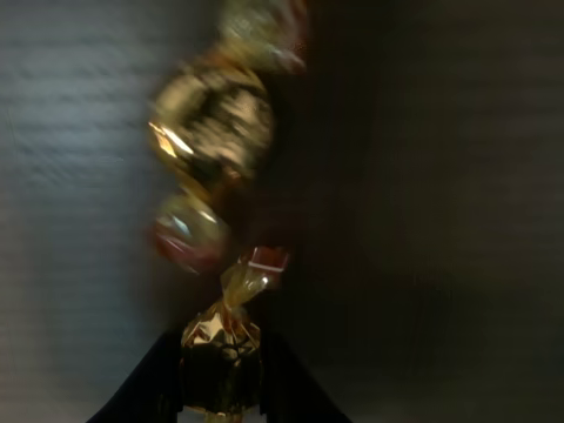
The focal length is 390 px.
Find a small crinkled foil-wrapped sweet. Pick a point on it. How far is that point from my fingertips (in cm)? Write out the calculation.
Where the fingertips would meet: at (230, 333), depth ≈ 9.9 cm
Small crinkled foil-wrapped sweet: at (222, 366), depth ≈ 8.1 cm
Ahead = object depth - fingertip depth = 8.1 - 9.9 = -1.8 cm
Right of the fingertips ≈ -0.2 cm
Down from the fingertips ≈ 0.1 cm
Total distance = √(ahead² + right² + down²) = √((-1.8)² + (-0.2)² + 0.1²) = 1.8 cm
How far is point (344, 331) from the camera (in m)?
0.096
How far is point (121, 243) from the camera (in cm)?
8.9
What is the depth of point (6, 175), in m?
0.085
